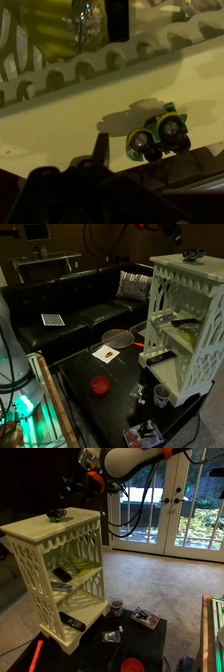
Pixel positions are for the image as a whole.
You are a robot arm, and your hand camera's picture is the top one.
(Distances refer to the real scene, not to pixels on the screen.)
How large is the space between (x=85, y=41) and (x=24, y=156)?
0.36 metres

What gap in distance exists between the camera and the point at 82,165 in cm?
11.5

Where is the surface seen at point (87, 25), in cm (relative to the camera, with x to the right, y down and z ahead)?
(-5.9, -20.5, 55.0)

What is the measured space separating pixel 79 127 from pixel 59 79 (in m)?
0.07

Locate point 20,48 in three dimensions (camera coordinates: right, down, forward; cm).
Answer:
(-18.2, -12.7, 47.3)

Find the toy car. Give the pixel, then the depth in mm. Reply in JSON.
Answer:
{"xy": [156, 135], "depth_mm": 261}

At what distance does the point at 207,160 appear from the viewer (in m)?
2.10

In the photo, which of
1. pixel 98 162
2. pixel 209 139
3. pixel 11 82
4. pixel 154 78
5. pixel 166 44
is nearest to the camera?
pixel 98 162

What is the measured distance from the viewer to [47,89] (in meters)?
0.29

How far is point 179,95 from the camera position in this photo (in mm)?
262

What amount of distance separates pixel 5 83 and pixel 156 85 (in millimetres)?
194

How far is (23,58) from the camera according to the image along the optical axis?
0.47m

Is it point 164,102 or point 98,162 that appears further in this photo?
point 164,102

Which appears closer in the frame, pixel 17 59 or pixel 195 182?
pixel 17 59

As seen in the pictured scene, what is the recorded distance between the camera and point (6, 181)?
1935 millimetres

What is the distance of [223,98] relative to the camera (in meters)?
0.29

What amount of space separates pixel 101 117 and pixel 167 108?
8.2cm

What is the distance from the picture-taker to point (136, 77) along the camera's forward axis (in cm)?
22.5
